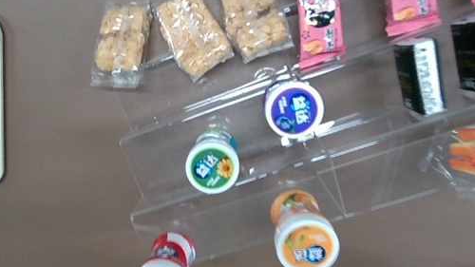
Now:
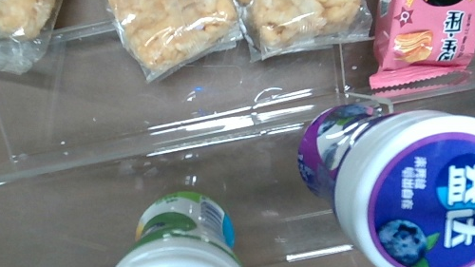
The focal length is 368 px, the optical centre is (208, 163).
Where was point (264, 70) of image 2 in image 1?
[250, 66]
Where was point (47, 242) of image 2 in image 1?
[150, 173]
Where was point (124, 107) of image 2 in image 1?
[182, 96]
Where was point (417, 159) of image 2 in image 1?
[282, 97]
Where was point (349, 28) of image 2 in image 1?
[282, 43]
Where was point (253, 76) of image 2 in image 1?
[244, 70]
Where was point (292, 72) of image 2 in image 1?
[265, 64]
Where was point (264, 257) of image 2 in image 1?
[267, 166]
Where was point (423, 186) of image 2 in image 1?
[286, 105]
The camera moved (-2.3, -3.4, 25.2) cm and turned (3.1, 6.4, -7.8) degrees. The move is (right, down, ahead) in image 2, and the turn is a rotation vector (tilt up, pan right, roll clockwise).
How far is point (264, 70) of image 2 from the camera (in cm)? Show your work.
In image 1: (250, 66)
Lens distortion: small
Without the rotation = (250, 66) rotated by (-3.1, -6.4, 7.8) degrees = (220, 91)
Shift in x = 220 - 264 = -44 px
Pixels from centre = 220 - 208 = 12 px
Depth = (focal length × move right - pixels from centre × move ahead) / shift = (368 × (-2.3) - 12 × 25.2) / (-44) = (-846.4 - 302.4) / (-44) = -1148.8 / (-44) = 26.1 cm
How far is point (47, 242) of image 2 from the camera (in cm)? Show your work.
In image 1: (150, 173)
Lens distortion: small
Without the rotation = (150, 173) rotated by (-3.1, -6.4, 7.8) degrees = (105, 182)
Shift in y = 182 - 242 = -60 px
Pixels from centre = 182 - 163 = 19 px
Depth = (focal length × move down - pixels from centre × move ahead) / shift = (368 × (-3.4) - 19 × 25.2) / (-60) = (-1251.2 - 478.8) / (-60) = -1730 / (-60) = 28.8 cm
